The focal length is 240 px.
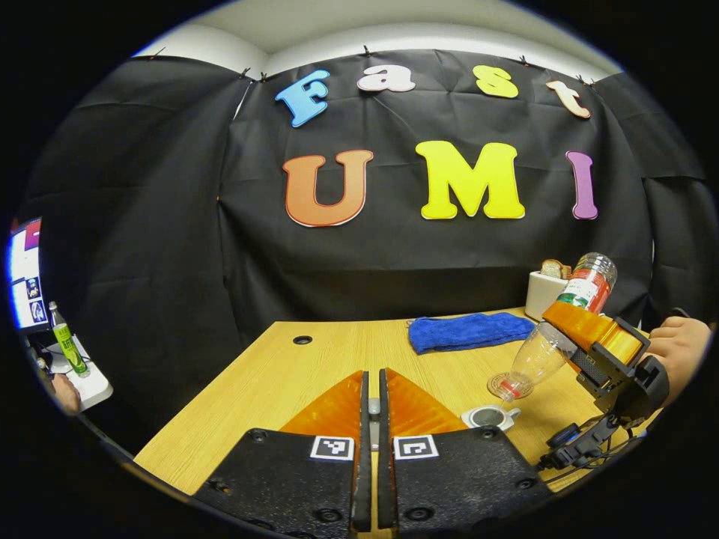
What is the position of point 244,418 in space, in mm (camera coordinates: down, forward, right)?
(267, 280, -190)

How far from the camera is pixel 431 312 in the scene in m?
0.717

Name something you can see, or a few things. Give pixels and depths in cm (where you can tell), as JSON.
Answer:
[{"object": "open white teapot", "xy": [490, 417]}, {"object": "table", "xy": [288, 388], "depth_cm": 38.1}, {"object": "folded blue cloth", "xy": [469, 331], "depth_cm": 53.5}, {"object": "white holder", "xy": [545, 292], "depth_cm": 53.5}, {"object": "green bottle", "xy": [70, 346]}, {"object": "monitor", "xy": [25, 272]}]

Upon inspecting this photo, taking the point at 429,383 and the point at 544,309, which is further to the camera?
the point at 544,309

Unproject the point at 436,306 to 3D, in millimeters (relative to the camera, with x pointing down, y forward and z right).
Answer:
(132, 710, 238)

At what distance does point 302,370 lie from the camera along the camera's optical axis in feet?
1.473

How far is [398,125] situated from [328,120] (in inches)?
10.23

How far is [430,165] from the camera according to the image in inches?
25.99

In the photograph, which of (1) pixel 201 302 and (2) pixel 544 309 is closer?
(2) pixel 544 309

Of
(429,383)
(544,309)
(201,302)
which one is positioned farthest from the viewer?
(201,302)

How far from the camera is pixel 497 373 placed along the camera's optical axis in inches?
14.92

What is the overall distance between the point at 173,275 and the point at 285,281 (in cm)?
38.0

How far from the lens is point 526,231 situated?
617mm

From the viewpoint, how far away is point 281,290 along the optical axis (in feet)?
2.559

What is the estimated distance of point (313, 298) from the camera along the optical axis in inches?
30.07

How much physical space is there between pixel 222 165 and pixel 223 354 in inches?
30.92

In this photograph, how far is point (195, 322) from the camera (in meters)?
0.623

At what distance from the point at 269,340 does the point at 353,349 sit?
237mm
